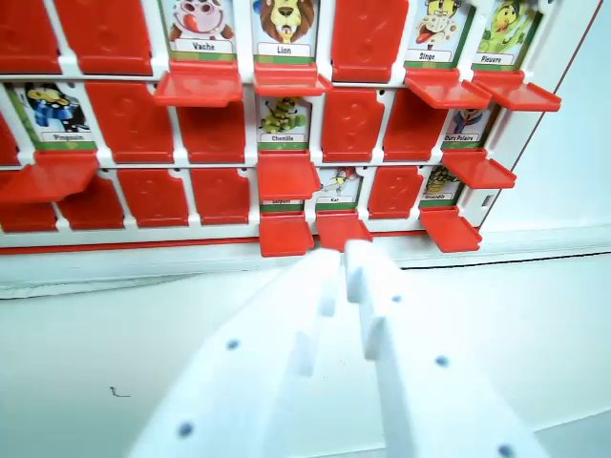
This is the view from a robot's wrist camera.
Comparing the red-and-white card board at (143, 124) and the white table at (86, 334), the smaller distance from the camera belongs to the red-and-white card board.
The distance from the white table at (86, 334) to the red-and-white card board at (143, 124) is 13.5 centimetres.
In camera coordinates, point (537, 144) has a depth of 19.9 centimetres.
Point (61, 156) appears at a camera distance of 14.6 centimetres.
